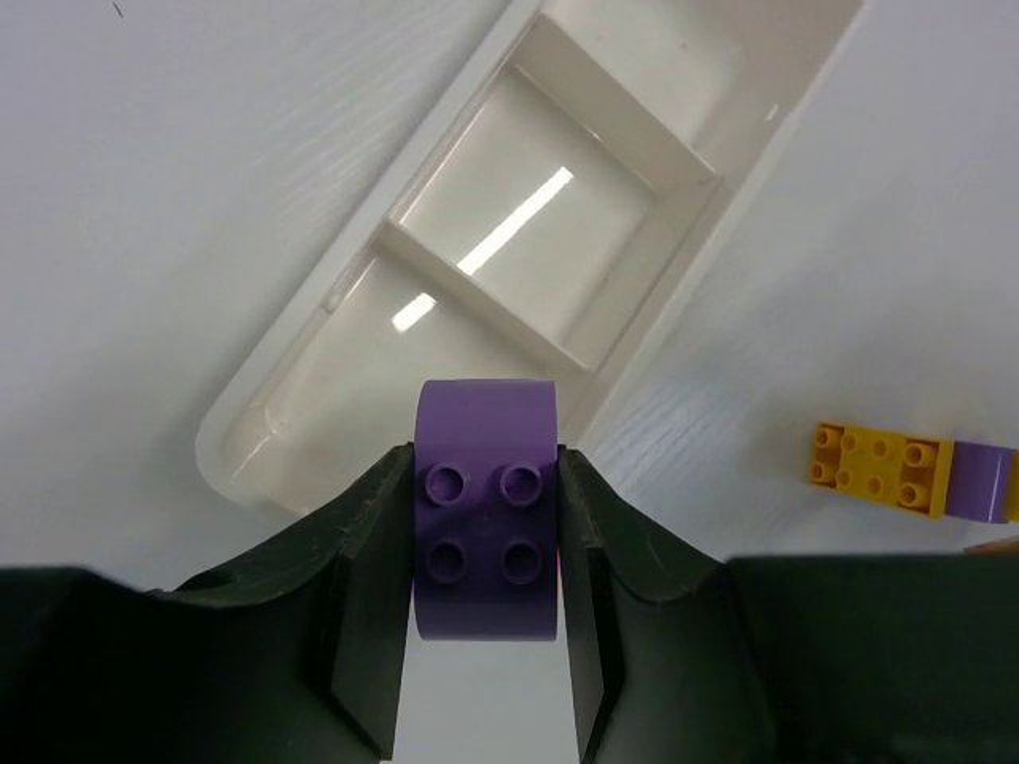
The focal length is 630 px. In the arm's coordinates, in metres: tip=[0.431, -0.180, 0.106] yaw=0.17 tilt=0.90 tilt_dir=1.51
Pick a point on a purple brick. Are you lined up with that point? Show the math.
Purple brick: pixel (484, 519)
Where the gripper would land, going straight down: (487, 460)
Error right in the image ≈ -0.004 m
Error up in the image ≈ -0.011 m
Image right, in the arm's axes = (cos(yaw), sin(yaw)) = (cos(0.17), sin(0.17)) = (0.986, 0.169)
Image up, in the arm's axes = (-sin(yaw), cos(yaw)) = (-0.169, 0.986)
Move = error right × image right + error up × image up = -0.004 × (0.986, 0.169) + (-0.011) × (-0.169, 0.986) = (-0.002, -0.012) m
New position = tip + move = (0.431, -0.180) + (-0.002, -0.012) = (0.429, -0.192) m
Length of the move = √((-0.002)² + (-0.012)²) = 0.012 m
Lined up (within 0.02 m)? 0.012 < 0.02, so yes
